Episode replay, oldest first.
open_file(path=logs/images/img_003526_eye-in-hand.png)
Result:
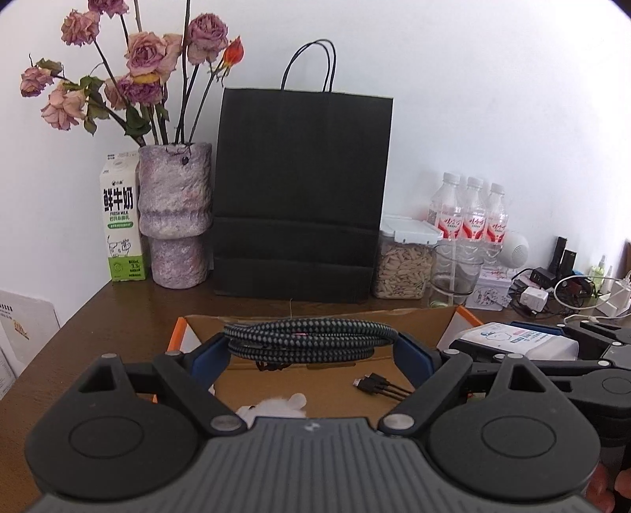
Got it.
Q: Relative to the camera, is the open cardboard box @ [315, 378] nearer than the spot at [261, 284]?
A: yes
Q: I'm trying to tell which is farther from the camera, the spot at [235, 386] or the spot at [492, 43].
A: the spot at [492, 43]
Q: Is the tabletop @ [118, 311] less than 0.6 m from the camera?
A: yes
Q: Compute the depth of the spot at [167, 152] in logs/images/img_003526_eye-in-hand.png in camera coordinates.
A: 0.368 m
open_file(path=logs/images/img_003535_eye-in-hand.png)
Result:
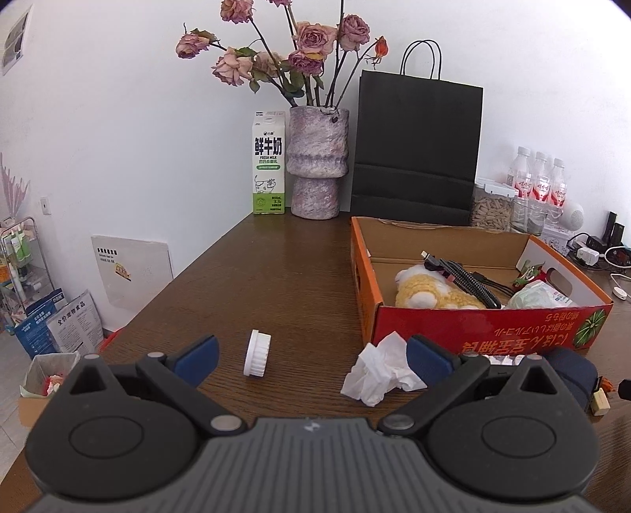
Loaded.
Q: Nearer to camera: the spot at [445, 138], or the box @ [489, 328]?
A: the box @ [489, 328]
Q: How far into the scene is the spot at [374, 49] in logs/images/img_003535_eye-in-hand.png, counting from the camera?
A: 0.377 m
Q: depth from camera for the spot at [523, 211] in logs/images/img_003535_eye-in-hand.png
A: 0.498 m
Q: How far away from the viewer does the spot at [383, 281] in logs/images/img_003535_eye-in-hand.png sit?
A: 0.398 m
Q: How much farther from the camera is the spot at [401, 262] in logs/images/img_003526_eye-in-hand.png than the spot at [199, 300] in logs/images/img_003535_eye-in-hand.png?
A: 0.125 m
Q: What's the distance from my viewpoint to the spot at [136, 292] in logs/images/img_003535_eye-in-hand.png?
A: 1.000 m
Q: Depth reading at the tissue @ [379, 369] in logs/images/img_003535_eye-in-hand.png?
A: 0.181 m
